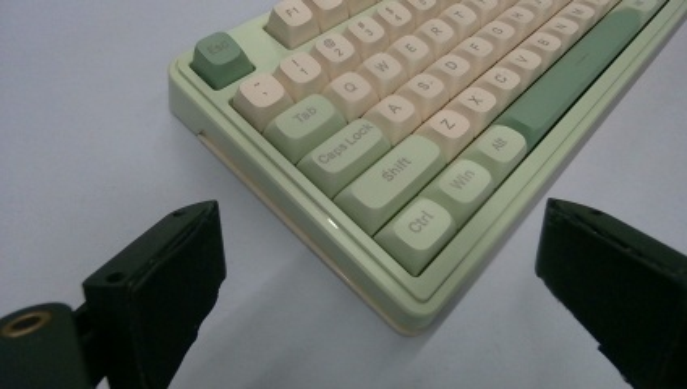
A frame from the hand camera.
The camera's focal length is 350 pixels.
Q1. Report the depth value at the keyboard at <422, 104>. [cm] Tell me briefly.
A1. From where the picture was taken, the keyboard at <422, 104> is about 13.7 centimetres away.

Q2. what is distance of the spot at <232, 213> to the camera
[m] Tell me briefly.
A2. From where the picture was taken, the spot at <232, 213> is about 0.141 metres away.

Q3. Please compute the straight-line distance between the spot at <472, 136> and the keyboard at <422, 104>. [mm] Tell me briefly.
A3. The distance of the spot at <472, 136> from the keyboard at <422, 104> is about 23 millimetres.

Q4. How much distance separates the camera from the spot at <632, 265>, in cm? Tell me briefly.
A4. The depth of the spot at <632, 265> is 6.6 centimetres.

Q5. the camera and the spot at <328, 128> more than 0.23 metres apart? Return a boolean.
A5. false

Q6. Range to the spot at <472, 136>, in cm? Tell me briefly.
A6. From where the picture was taken, the spot at <472, 136> is about 13.3 centimetres away.

